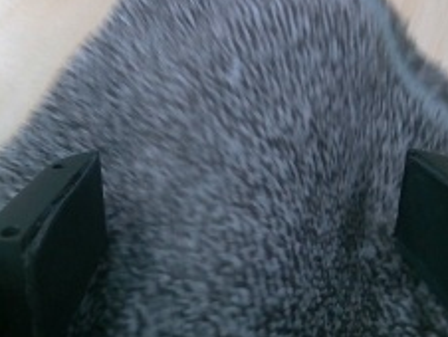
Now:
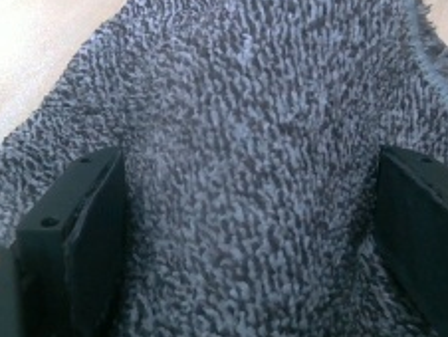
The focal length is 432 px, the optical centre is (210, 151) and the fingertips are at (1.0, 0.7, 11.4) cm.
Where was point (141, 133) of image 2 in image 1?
[126, 147]
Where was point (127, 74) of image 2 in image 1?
[115, 91]
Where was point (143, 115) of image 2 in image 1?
[129, 130]
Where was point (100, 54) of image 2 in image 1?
[86, 71]
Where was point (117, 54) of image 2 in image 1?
[105, 72]
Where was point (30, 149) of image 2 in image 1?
[12, 165]
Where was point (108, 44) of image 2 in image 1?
[95, 62]
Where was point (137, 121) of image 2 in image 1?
[121, 136]
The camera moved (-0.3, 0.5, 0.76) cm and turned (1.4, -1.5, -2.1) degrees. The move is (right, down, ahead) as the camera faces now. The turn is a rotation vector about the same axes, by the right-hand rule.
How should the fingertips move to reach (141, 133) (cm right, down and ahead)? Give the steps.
Match in image 1: (126, 147)
Lens distortion: small
With the camera's turn undone = (126, 147) rotated by (-1.4, 1.5, 2.1) degrees = (138, 155)
Shift in y = 155 - 133 = 22 px
Pixels from centre = 155 - 151 = 4 px
Depth = (focal length · move down - pixels from centre · move ahead) / shift = (432 · 0.5 - 4 · 0.76) / 22 = (216 - 3.04) / 22 = 212.96 / 22 = 9.7 cm
Right of the camera = (x - centre x) · depth / focal length = (141 - 210) · 9.7 / 432 = -1.5 cm
Down from the camera = (y - centre y) · depth / focal length = (133 - 151) · 9.7 / 432 = -0.4 cm
Offset = (right, down, depth) - fingertips = (-1.5, -0.4, 9.7) - (1.0, 0.7, 11.4) = (-2.5, -1.1, -1.7) cm
Would the fingertips close on that exact spot? maybe
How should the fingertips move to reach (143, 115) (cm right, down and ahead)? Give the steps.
Match in image 1: (129, 130)
Lens distortion: small
With the camera's turn undone = (129, 130) rotated by (-1.4, 1.5, 2.1) degrees = (141, 138)
Shift in y = 138 - 115 = 23 px
Pixels from centre = 138 - 151 = -13 px
Depth = (focal length · move down - pixels from centre · move ahead) / shift = (432 · 0.5 - (-13) · 0.76) / 23 = (216 - (-9.88)) / 23 = 225.88 / 23 = 9.8 cm
Right of the camera = (x - centre x) · depth / focal length = (143 - 210) · 9.8 / 432 = -1.5 cm
Down from the camera = (y - centre y) · depth / focal length = (115 - 151) · 9.8 / 432 = -0.8 cm
Offset = (right, down, depth) - fingertips = (-1.5, -0.8, 9.8) - (1.0, 0.7, 11.4) = (-2.5, -1.5, -1.6) cm
Would the fingertips close on that exact spot? no
